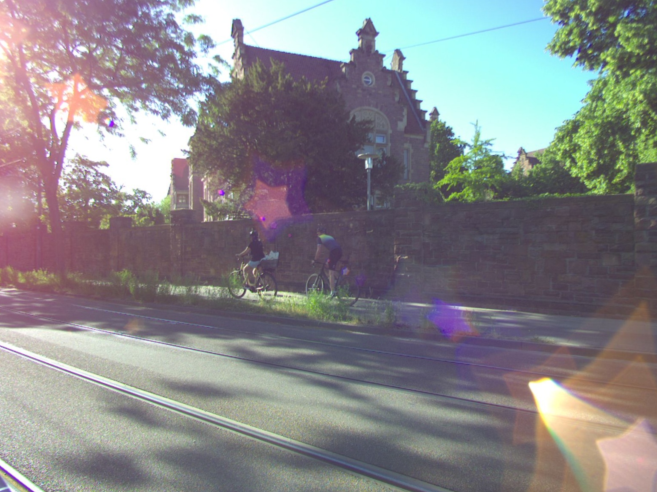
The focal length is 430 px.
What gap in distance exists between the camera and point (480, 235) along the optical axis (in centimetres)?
966

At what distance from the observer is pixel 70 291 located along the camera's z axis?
551 inches

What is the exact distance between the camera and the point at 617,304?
820cm

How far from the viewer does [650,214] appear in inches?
312

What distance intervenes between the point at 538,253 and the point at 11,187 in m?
41.3

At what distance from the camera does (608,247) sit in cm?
835

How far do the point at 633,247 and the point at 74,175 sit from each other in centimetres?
4731

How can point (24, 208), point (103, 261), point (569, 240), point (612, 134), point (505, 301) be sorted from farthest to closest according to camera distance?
1. point (24, 208)
2. point (103, 261)
3. point (612, 134)
4. point (505, 301)
5. point (569, 240)

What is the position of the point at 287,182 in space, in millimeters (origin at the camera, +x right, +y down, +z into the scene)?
(-2046, -3110, 21276)

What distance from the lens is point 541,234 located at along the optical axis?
898cm

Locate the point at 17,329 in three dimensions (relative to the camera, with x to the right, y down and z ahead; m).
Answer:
(-6.06, 1.58, 7.98)

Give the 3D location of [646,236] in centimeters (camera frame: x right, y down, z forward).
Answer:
(565, -16, 794)

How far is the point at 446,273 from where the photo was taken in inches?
398

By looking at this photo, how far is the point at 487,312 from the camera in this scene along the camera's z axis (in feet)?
28.9

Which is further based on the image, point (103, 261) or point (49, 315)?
point (103, 261)

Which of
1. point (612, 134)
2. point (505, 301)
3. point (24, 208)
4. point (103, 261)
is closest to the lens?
point (505, 301)

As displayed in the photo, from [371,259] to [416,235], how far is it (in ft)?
4.66

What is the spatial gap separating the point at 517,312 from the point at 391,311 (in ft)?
8.36

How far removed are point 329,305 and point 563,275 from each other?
4.67 metres

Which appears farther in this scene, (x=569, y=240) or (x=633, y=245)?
(x=569, y=240)

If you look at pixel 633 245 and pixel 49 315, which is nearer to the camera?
pixel 633 245

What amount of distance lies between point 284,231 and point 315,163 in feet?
16.6

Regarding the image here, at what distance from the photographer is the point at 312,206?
19.0 metres
